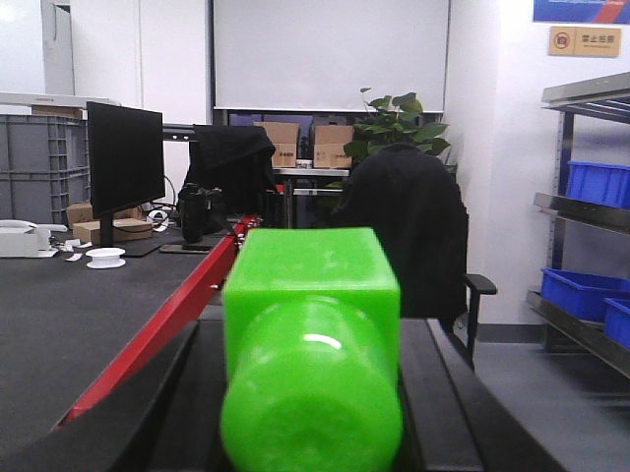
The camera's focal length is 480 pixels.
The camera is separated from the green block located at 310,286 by nine centimetres.
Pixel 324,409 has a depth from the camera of seven centimetres.
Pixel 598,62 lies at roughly two hundred fifty-five centimetres from the camera.
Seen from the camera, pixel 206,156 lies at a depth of two hundred twenty-one centimetres.
